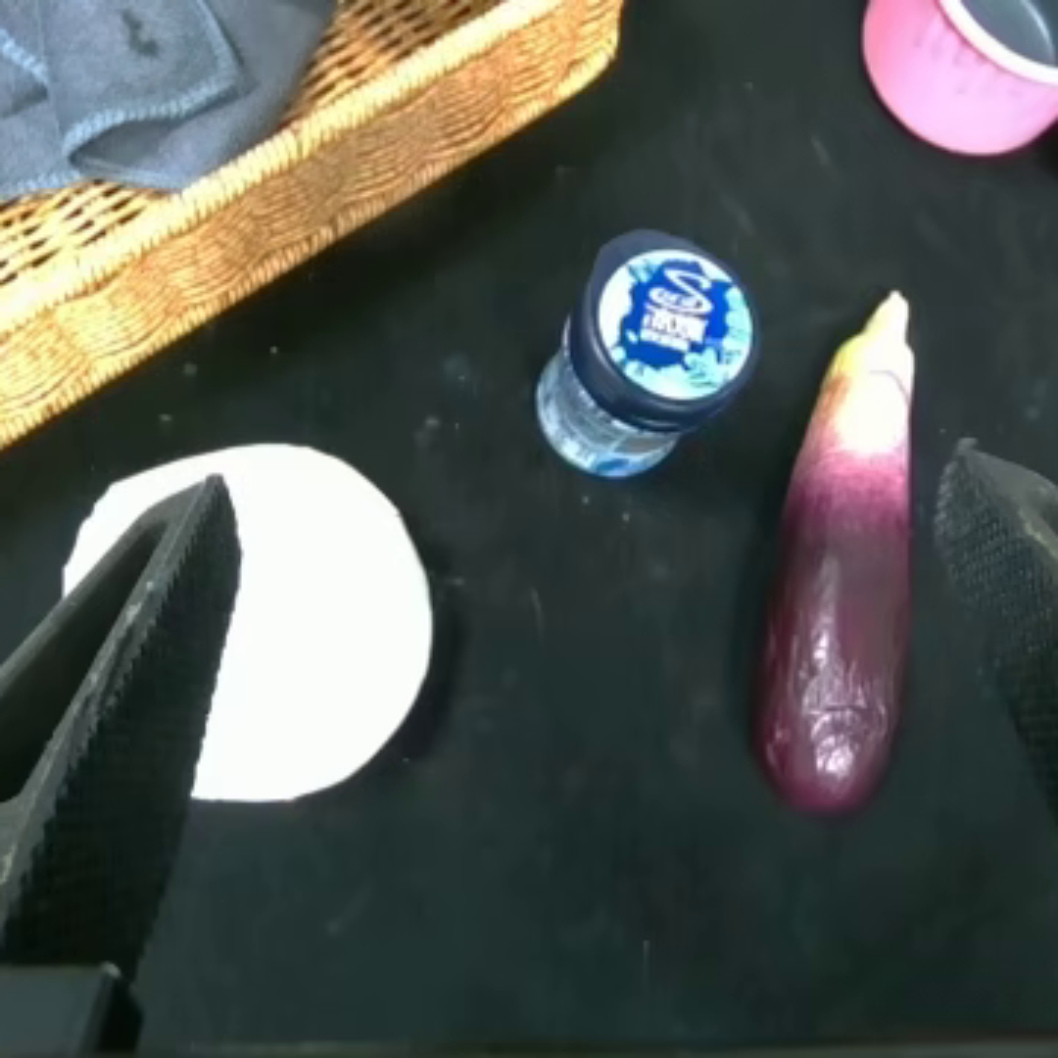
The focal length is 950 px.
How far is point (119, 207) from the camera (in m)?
0.299
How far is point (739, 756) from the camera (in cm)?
30.0
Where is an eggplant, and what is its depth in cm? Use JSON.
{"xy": [839, 601], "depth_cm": 27.3}
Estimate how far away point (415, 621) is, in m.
0.284
